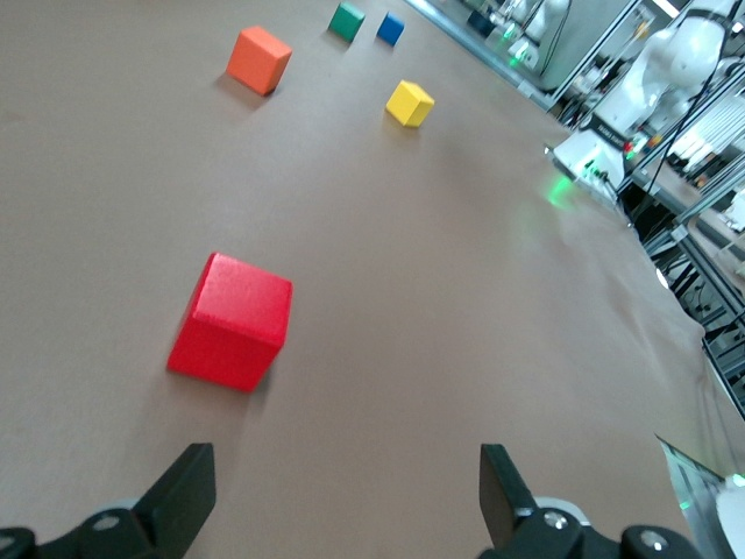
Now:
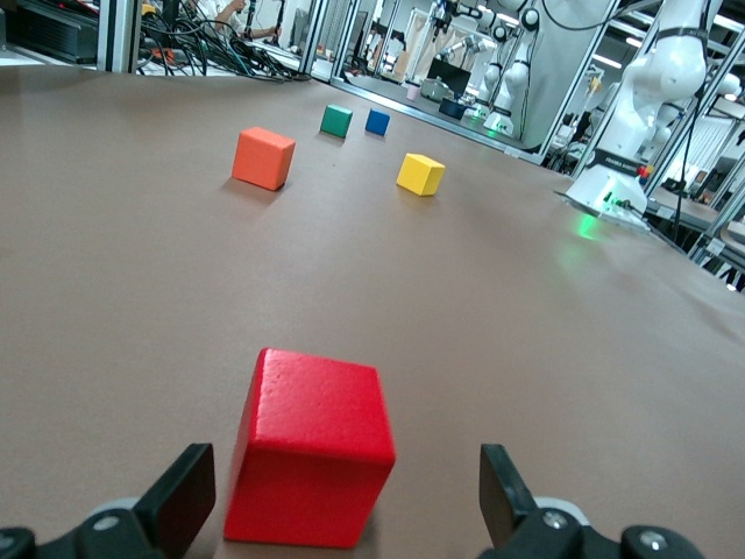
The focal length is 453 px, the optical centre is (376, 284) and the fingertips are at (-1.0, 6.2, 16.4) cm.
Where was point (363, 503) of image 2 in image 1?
[259, 367]
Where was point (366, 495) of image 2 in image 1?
[261, 362]
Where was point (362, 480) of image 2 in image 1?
[260, 352]
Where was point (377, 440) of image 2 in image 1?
[275, 330]
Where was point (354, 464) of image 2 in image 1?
[256, 341]
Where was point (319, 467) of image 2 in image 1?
[233, 338]
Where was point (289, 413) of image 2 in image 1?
[221, 301]
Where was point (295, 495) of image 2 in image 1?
[215, 352]
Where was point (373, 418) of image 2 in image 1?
[277, 316]
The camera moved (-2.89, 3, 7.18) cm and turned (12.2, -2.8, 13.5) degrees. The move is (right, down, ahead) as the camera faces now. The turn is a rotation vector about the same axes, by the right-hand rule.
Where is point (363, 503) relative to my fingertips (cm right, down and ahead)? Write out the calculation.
Match in image 1: (259, 367)
Lens distortion: small
Corrected for the turn = (259, 367) rotated by (-12.2, 2.8, -13.5) degrees = (310, 495)
Disparity in x = 310 - 363 = -53 px
Pixels from centre = 310 - 376 = -66 px
Depth = (focal length * move right - pixels from centre * move ahead) / disparity = (453 * (-2.89) - (-66) * 7.18) / (-53) = (-1309.17 - (-473.88)) / (-53) = -835.29 / (-53) = 15.8 cm
Right of the camera = (x - centre x) * depth / focal length = (363 - 376) * 15.8 / 453 = -0.5 cm
Down from the camera = (y - centre y) * depth / focal length = (503 - 284) * 15.8 / 453 = 7.6 cm
Offset = (right, down, depth) - fingertips = (-0.5, 7.6, 15.8) - (-1.0, 6.2, 16.4) = (0.5, 1.4, -0.6) cm
Would the fingertips close on that exact spot? maybe
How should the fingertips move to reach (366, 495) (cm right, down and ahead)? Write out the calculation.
Match in image 1: (261, 362)
Lens distortion: small
Corrected for the turn = (261, 362) rotated by (-12.2, 2.8, -13.5) degrees = (311, 489)
Disparity in x = 311 - 366 = -55 px
Pixels from centre = 311 - 376 = -65 px
Depth = (focal length * move right - pixels from centre * move ahead) / disparity = (453 * (-2.89) - (-65) * 7.18) / (-55) = (-1309.17 - (-466.7)) / (-55) = -842.47 / (-55) = 15.3 cm
Right of the camera = (x - centre x) * depth / focal length = (366 - 376) * 15.3 / 453 = -0.3 cm
Down from the camera = (y - centre y) * depth / focal length = (495 - 284) * 15.3 / 453 = 7.1 cm
Offset = (right, down, depth) - fingertips = (-0.3, 7.1, 15.3) - (-1.0, 6.2, 16.4) = (0.7, 0.9, -1.1) cm
Would the fingertips close on that exact spot? yes
